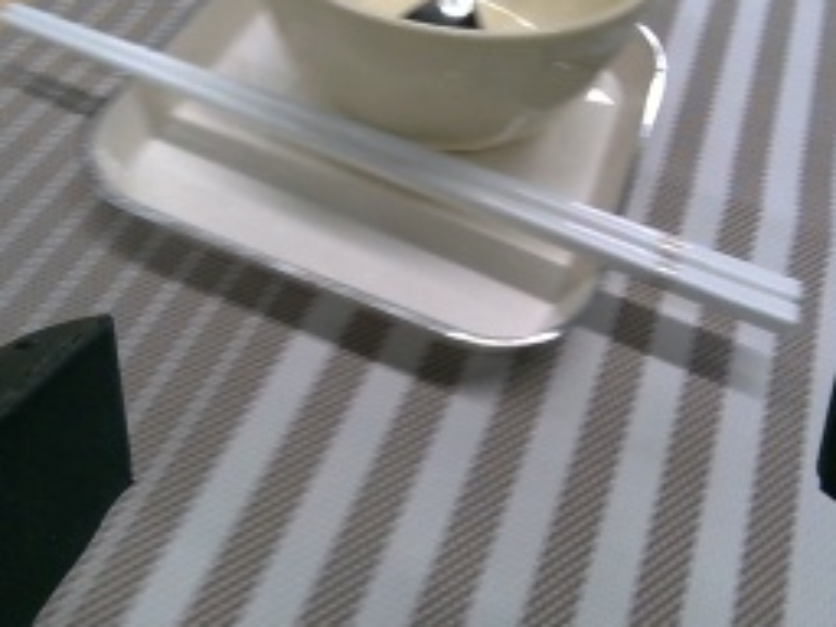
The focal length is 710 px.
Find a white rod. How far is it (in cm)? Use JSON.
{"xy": [700, 272], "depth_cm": 18.4}
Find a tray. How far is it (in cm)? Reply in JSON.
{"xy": [426, 259], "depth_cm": 20.7}
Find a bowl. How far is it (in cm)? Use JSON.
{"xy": [458, 89], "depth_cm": 17.8}
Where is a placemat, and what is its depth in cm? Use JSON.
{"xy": [419, 514], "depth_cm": 16.9}
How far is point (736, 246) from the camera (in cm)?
22.1
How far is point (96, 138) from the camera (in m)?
0.200
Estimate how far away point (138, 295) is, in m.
0.196
